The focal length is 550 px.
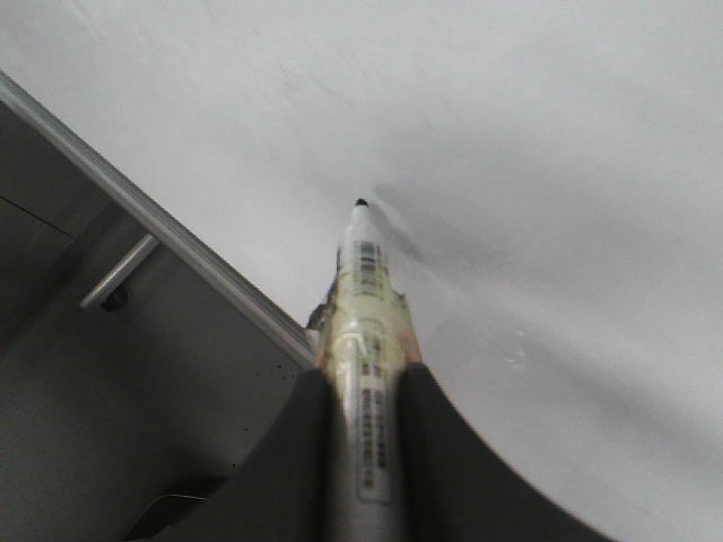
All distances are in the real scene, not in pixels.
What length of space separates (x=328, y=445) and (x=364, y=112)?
114 millimetres

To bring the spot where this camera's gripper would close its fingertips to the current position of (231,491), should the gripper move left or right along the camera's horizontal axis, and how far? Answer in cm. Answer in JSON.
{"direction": "left", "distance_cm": 1.8}

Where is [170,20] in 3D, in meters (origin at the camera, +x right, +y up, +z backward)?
(-0.075, 0.091, -0.213)

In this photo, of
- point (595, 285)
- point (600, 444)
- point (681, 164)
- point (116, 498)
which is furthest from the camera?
point (116, 498)

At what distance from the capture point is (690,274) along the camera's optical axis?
13.7 centimetres

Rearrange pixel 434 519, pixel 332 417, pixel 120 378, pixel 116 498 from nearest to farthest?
pixel 434 519 → pixel 332 417 → pixel 116 498 → pixel 120 378

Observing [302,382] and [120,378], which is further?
[120,378]

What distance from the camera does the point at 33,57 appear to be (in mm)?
287

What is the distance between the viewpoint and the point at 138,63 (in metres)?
0.236

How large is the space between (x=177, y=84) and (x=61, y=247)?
1.099 metres

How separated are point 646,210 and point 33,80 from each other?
1.014 feet

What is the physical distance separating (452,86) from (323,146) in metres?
0.056

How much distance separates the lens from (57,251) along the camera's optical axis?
3.827 ft

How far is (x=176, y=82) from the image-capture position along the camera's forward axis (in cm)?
22.7

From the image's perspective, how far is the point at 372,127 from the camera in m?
0.177

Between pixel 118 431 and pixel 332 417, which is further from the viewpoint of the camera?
pixel 118 431

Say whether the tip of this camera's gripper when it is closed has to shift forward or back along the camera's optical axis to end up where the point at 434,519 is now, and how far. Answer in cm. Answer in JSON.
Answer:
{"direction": "back", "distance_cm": 4.4}

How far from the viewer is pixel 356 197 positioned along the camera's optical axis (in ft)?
0.639

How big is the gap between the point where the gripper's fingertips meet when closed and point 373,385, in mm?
14

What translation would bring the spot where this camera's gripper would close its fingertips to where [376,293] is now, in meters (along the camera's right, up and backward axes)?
(0.002, 0.024, -0.012)

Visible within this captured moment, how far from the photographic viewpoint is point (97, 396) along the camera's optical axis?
3.887ft

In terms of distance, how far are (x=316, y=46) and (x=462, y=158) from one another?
60 millimetres

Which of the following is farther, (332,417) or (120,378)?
(120,378)

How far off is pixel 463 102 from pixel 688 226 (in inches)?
2.54

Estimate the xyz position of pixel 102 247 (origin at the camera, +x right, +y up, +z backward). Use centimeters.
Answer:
(-59.4, 2.5, -125.5)

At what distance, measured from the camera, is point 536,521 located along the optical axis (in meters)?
0.064

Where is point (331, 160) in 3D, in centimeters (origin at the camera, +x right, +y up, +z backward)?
(-1.2, 3.4, -19.4)
